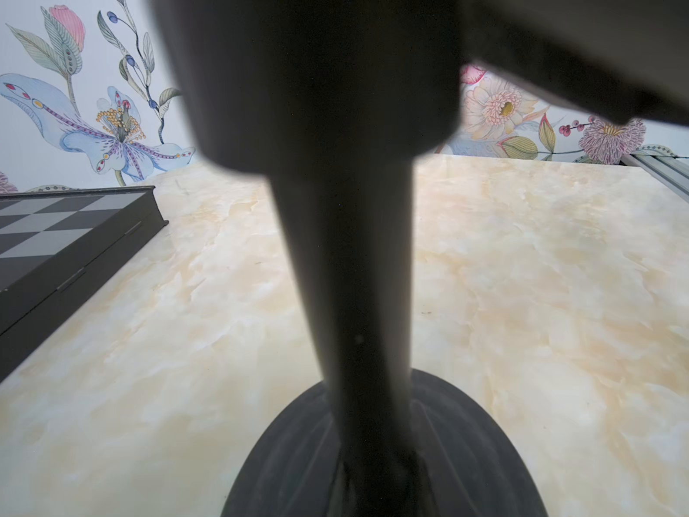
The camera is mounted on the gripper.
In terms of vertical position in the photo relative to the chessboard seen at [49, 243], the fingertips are further down.
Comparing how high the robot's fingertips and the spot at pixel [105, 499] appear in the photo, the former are higher.
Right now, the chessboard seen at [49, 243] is 26.1cm from the gripper tips.
